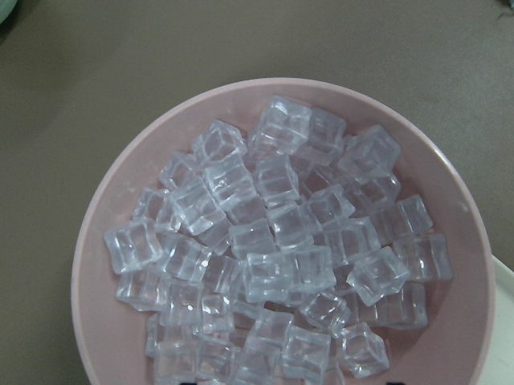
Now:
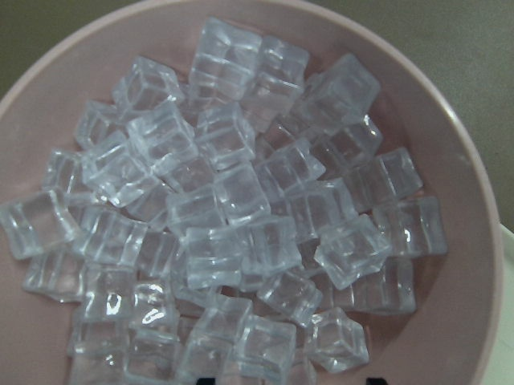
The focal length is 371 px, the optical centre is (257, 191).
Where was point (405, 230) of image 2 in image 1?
[420, 260]
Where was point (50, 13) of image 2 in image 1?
[122, 71]
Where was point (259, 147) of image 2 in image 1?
[301, 190]
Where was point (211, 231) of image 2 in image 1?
[264, 256]
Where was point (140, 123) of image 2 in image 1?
[211, 170]
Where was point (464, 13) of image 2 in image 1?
[464, 83]
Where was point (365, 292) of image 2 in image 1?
[386, 310]
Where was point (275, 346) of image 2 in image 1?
[312, 353]
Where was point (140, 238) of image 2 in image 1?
[205, 260]
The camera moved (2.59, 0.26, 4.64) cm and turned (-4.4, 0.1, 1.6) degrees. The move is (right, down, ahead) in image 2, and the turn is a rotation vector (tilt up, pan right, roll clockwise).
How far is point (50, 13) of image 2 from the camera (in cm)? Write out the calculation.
Match in image 1: (122, 71)
Lens distortion: small
Corrected for the turn = (122, 71) rotated by (4.4, -0.1, -1.6) degrees = (114, 43)
Parallax in x = 114 - 50 = 64 px
Pixels from centre = 114 - 257 = -143 px
Depth = (focal length · move right - pixels from centre · move ahead) / parallax = (371 · 2.59 - (-143) · 4.64) / 64 = (960.89 - (-663.52)) / 64 = 1624.41 / 64 = 25.4 cm
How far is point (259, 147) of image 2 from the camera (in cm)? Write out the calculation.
Match in image 1: (301, 190)
Lens distortion: small
Corrected for the turn = (301, 190) rotated by (4.4, -0.1, -1.6) degrees = (300, 160)
Parallax in x = 300 - 259 = 41 px
Pixels from centre = 300 - 257 = 43 px
Depth = (focal length · move right - pixels from centre · move ahead) / parallax = (371 · 2.59 - 43 · 4.64) / 41 = (960.89 - 199.52) / 41 = 761.37 / 41 = 18.6 cm
